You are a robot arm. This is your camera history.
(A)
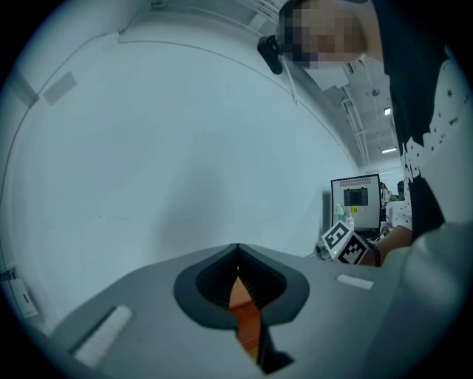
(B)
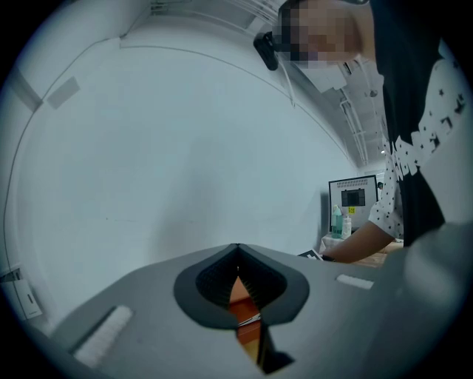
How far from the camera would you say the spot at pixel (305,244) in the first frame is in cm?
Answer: 70.1 cm
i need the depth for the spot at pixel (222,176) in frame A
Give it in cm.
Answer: 47.0 cm
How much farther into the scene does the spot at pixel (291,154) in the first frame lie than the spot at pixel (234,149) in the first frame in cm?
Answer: 21.0 cm
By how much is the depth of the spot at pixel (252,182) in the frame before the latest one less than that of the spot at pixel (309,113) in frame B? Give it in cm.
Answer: 61.1 cm
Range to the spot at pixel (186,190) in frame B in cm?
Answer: 42.2 cm
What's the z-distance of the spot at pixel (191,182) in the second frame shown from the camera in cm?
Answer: 43.5 cm
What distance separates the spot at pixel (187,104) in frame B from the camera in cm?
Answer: 45.6 cm
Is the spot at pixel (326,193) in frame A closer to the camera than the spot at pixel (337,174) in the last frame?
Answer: yes
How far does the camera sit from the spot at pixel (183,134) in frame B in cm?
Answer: 43.5 cm
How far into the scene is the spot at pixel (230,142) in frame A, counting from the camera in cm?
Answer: 50.6 cm
